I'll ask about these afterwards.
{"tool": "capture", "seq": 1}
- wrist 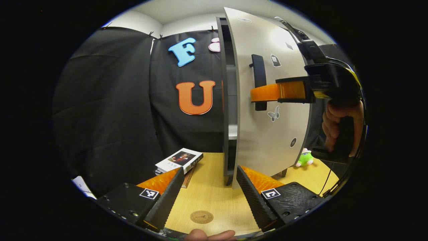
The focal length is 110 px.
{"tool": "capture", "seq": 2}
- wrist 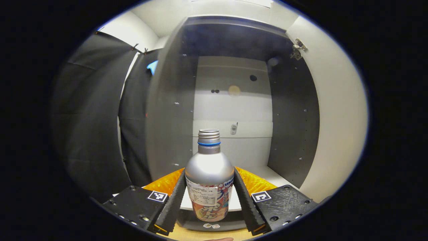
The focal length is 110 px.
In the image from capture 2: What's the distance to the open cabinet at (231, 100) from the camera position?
42 centimeters
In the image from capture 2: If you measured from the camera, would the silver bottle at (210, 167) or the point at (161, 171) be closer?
the silver bottle at (210, 167)
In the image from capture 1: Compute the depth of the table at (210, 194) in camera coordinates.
41 centimeters
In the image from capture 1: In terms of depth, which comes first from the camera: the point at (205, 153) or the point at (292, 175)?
the point at (292, 175)
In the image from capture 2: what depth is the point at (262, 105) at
42 centimeters
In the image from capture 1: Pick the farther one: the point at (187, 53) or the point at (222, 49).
the point at (187, 53)
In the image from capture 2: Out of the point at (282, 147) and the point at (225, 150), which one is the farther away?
the point at (225, 150)
